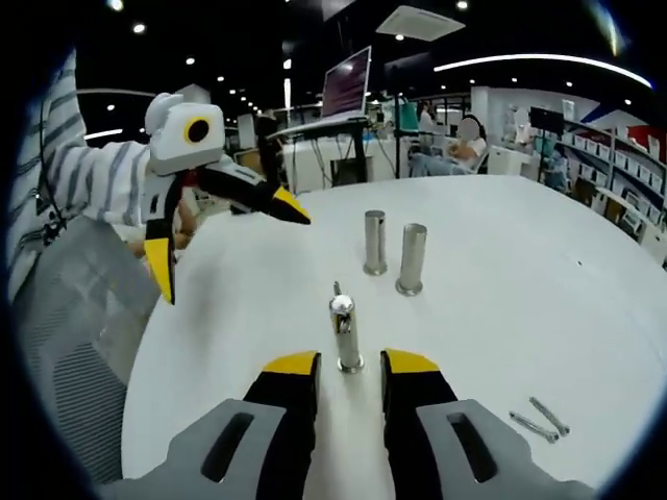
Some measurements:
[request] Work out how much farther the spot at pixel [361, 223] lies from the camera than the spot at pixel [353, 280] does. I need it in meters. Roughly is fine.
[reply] 0.12 meters.
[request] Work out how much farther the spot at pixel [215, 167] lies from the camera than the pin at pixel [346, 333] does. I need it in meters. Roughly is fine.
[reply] 0.08 meters.
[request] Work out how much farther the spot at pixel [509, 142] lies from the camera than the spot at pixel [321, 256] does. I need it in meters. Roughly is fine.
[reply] 2.96 meters.
